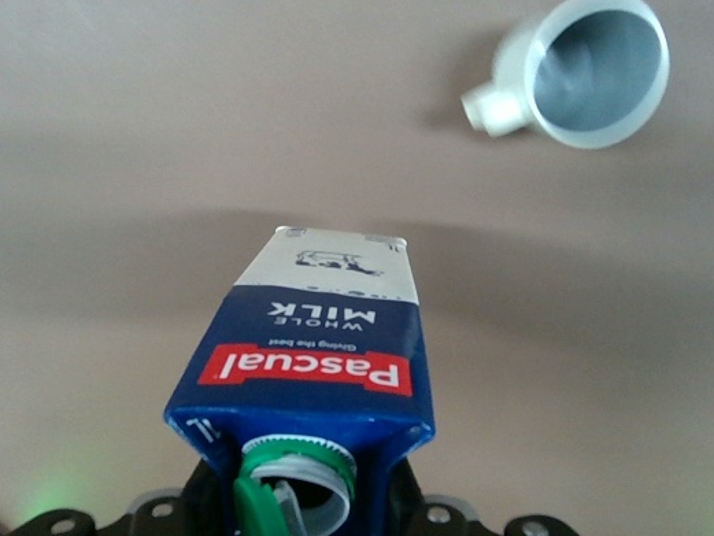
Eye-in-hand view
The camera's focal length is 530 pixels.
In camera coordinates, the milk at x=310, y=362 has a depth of 5.6 in.
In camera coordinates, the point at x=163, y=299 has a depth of 18.4 in.
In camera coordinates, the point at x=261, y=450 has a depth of 4.9 in.
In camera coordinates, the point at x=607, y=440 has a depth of 20.5 in.
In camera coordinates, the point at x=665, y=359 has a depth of 19.4 in.
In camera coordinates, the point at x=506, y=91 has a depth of 14.1 in.
